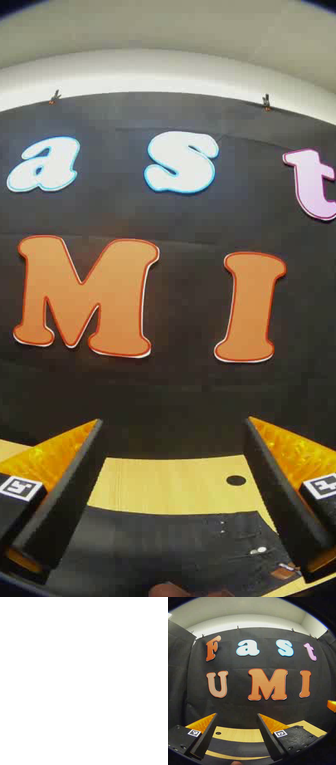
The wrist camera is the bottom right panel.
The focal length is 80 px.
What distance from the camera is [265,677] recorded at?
2.034ft

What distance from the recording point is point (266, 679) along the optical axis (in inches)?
24.28

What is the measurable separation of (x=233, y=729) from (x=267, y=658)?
0.798m

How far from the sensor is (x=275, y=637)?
2.079 feet

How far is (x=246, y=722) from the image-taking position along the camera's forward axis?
619 mm

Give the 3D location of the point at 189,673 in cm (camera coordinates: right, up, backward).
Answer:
(-77.2, 11.7, -69.1)

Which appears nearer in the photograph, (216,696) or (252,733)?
(252,733)

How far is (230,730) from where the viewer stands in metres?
0.505

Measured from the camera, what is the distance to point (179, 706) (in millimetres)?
482

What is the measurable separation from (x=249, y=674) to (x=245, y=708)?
346mm

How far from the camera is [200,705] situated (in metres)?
0.676

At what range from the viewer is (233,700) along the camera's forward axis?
2.144 ft

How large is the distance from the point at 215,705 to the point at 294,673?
0.849 meters

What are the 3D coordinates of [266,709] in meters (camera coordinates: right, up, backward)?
(0.136, -0.281, -0.597)

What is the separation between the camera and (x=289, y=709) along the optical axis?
57.0cm

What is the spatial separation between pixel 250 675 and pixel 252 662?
0.438 feet

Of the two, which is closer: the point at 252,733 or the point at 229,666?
the point at 252,733

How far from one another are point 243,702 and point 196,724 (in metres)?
0.584

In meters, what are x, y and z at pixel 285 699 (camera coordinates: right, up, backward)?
(0.294, -0.170, -0.581)

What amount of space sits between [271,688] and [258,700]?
15.8 cm
